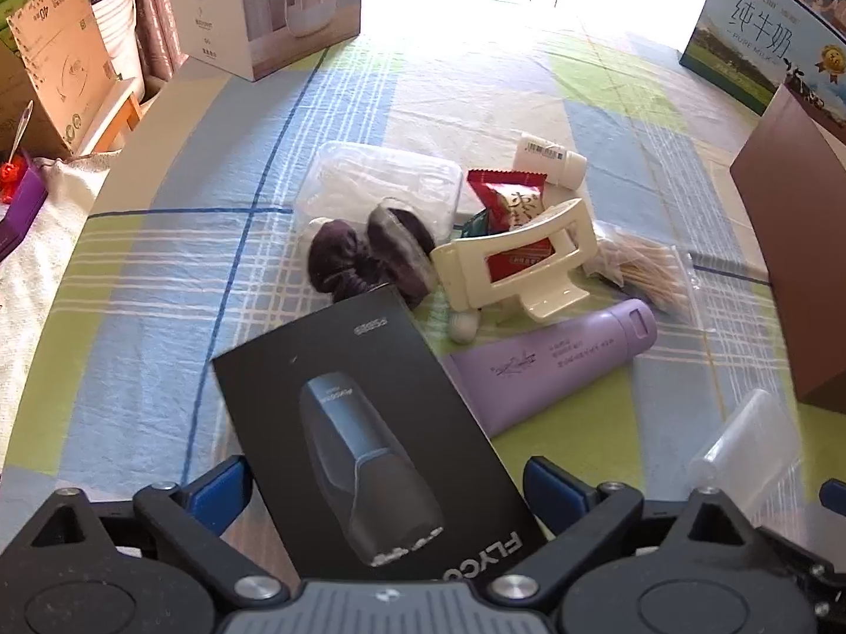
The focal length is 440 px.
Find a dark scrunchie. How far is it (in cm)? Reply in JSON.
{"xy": [366, 256], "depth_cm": 19.5}
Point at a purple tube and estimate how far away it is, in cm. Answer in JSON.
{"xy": [555, 363], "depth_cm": 19.0}
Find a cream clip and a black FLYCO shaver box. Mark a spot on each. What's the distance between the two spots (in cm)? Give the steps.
Cream clip: pixel (513, 263), depth ≈ 19.5 cm
Black FLYCO shaver box: pixel (371, 445), depth ≈ 14.4 cm
Difference in the image plane ≈ 9.7 cm
Depth difference = 19.5 - 14.4 = 5.1 cm
Straight-line distance = √(difference in the image plane² + depth difference²) = √(9.7² + 5.1²) = 11.0 cm
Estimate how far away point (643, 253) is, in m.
0.223
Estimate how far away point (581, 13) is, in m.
0.435
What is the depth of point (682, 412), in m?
0.200
